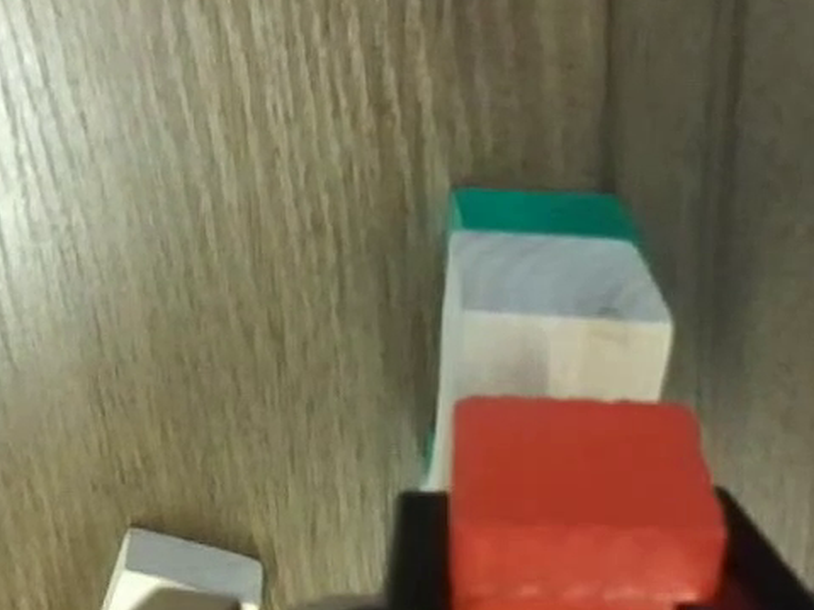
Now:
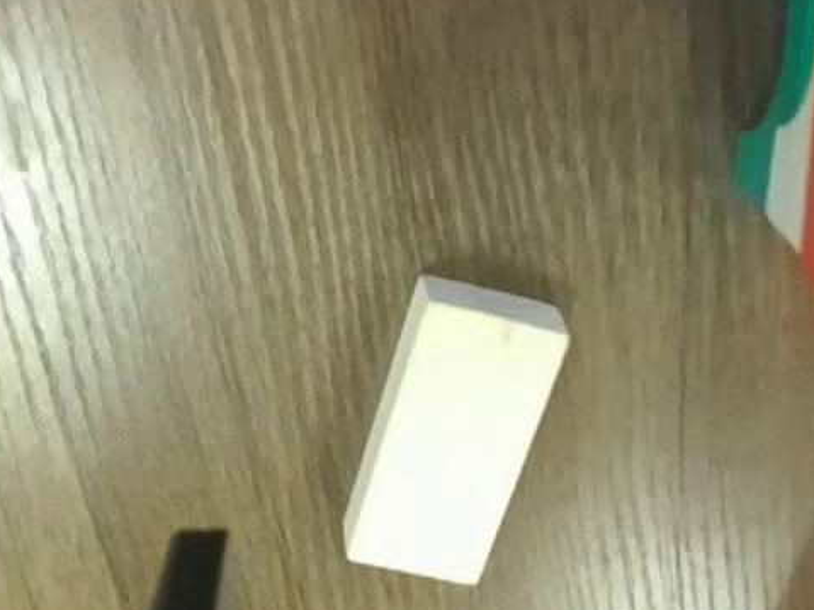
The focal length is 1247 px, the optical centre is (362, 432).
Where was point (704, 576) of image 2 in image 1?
out of view
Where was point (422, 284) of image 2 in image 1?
[131, 535]
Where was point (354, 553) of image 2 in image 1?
out of view
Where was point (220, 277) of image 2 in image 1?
out of view
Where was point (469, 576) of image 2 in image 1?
out of view
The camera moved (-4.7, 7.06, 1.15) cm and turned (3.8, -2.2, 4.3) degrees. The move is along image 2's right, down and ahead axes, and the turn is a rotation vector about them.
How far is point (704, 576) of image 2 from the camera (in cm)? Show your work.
In image 1: out of view, so can't triangulate
Depth ≈ 28.2 cm
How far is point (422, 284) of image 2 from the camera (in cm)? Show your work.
In image 1: (131, 535)
Lens distortion: small
With the camera's turn undone = (131, 535) rotated by (-3.8, 2.2, -4.3) degrees = (190, 633)
Disparity in y = 633 - 284 = 349 px
Pixels from centre = 633 - 432 = 201 px
Depth = (focal length · move down - pixels from centre · move ahead) / disparity = (1247 · 7.06 - 201 · 1.15) / 349 = (8803.82 - 231.15) / 349 = 8572.67 / 349 = 24.6 cm
